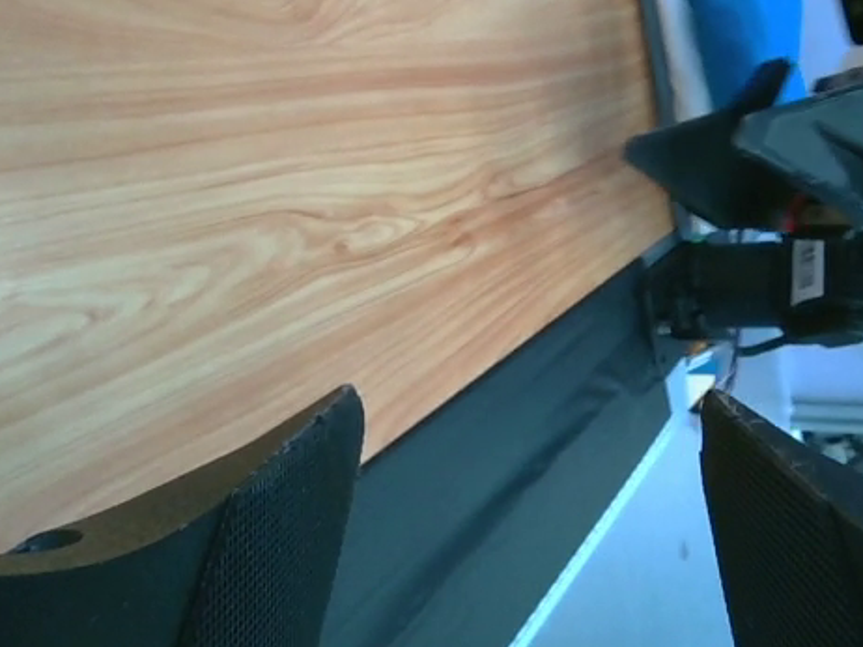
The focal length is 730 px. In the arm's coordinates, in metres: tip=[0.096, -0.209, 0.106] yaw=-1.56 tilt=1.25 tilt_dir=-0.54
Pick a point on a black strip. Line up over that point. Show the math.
Black strip: at (477, 507)
Going straight down, the gripper lands at: (214, 398)
Offset right in the picture: about 0.127 m
Offset up in the picture: about -0.048 m
Picture right, in the arm's axes = (cos(yaw), sin(yaw)) = (cos(-1.56), sin(-1.56)) = (0.011, -1.000)
Picture up, in the arm's axes = (-sin(yaw), cos(yaw)) = (1.000, 0.011)
Move = offset right * picture right + offset up * picture up = 0.127 * (0.011, -1.000) + (-0.048) * (1.000, 0.011) = (-0.047, -0.128) m
New position = tip + move = (0.096, -0.209) + (-0.047, -0.128) = (0.049, -0.337) m
Length of the move = sqrt((-0.047)^2 + (-0.128)^2) = 0.136 m
Already lined up (within 0.02 m)? 0.136 >= 0.02, so no
